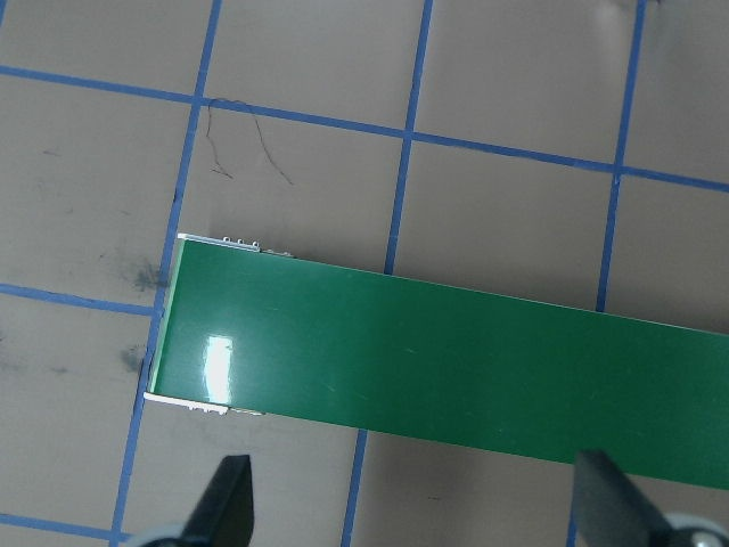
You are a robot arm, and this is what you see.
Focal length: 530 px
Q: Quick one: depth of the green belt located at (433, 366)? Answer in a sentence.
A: In this image, the depth of the green belt located at (433, 366) is roughly 50.8 centimeters.
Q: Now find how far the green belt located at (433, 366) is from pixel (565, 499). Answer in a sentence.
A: The segment joining pixel (565, 499) and the green belt located at (433, 366) has a length of 22.5 centimeters.
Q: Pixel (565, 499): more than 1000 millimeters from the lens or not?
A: No.
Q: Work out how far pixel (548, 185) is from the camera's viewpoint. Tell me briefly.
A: Pixel (548, 185) is at a depth of 60.0 centimeters.
